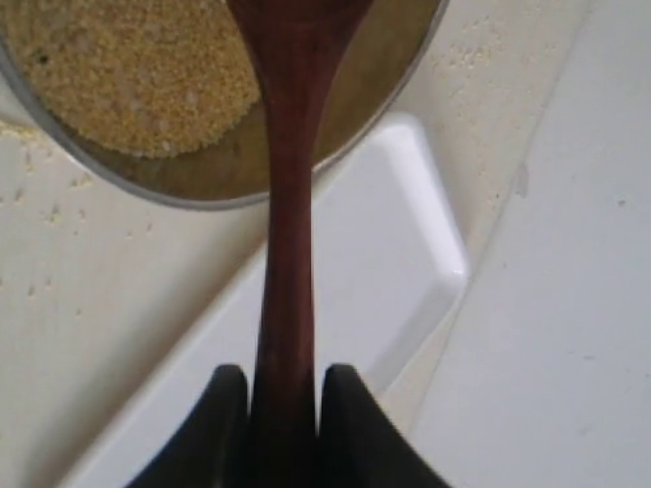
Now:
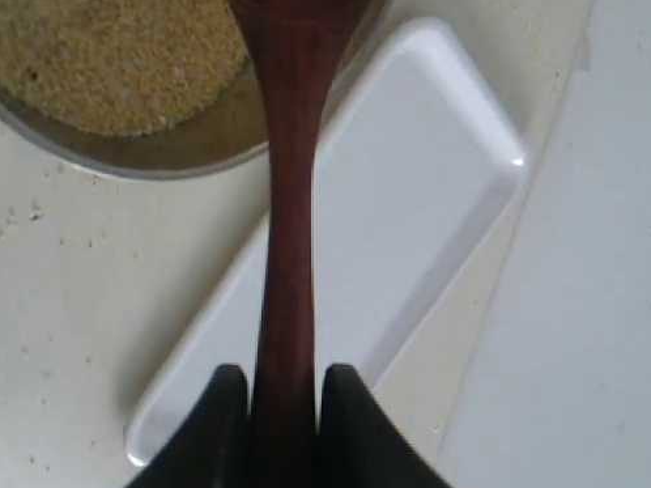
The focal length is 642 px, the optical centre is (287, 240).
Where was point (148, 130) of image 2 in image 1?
[149, 153]
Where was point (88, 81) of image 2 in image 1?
[99, 82]
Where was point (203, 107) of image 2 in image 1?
[206, 144]
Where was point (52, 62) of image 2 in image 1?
[67, 50]
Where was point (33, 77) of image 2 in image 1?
[42, 61]
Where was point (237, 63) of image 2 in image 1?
[246, 104]
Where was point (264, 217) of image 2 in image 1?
[222, 290]
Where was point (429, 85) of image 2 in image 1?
[394, 181]
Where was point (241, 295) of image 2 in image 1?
[181, 376]
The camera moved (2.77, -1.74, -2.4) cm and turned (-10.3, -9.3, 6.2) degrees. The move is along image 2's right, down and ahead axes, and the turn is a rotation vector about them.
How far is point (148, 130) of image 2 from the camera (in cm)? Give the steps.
Same point in image 1: (149, 153)
Lens distortion: small
With the camera's turn undone = (149, 153) rotated by (10.3, 9.3, -6.2) degrees = (237, 45)
Disparity in x = 237 - 148 = 89 px
Pixels from centre = 237 - 287 = -50 px
Depth = (focal length * move right - pixels from centre * move ahead) / disparity = (642 * 2.77 - (-50) * (-2.4)) / 89 = (1778.34 - 120) / 89 = 1658.34 / 89 = 18.6 cm
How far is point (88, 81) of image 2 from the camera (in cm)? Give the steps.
Same point in image 1: (99, 82)
Lens distortion: small
With the camera's turn undone = (99, 82) rotated by (10.3, 9.3, -6.2) degrees = (178, -22)
Disparity in y = -22 - 81 = -103 px
Pixels from centre = -22 - 240 = -262 px
Depth = (focal length * move down - pixels from centre * move ahead) / disparity = (642 * (-1.74) - (-262) * (-2.4)) / (-103) = (-1117.08 - 628.8) / (-103) = -1745.88 / (-103) = 17.0 cm
